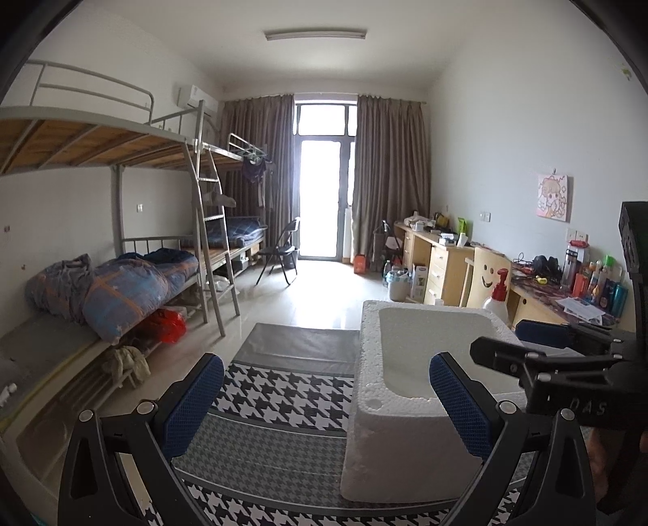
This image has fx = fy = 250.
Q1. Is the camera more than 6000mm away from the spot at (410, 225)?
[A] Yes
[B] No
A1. B

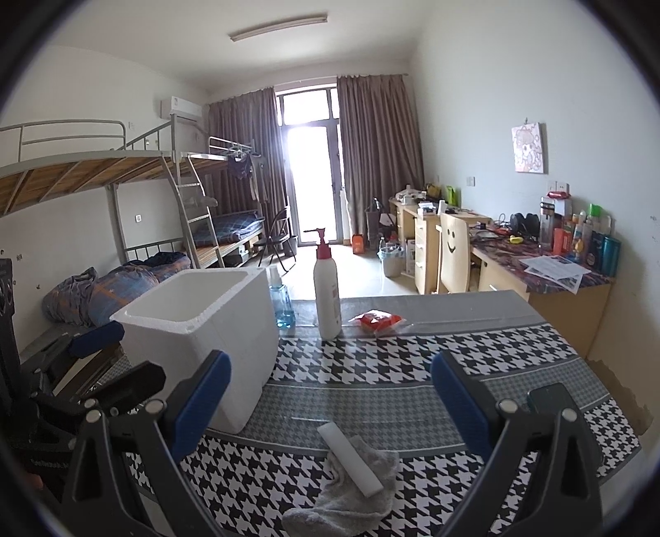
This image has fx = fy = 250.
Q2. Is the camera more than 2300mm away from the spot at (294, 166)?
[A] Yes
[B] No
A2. A

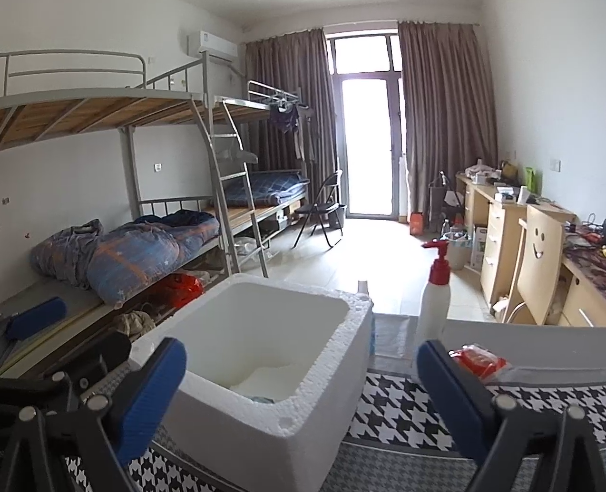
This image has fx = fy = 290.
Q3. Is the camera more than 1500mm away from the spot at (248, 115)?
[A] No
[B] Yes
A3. B

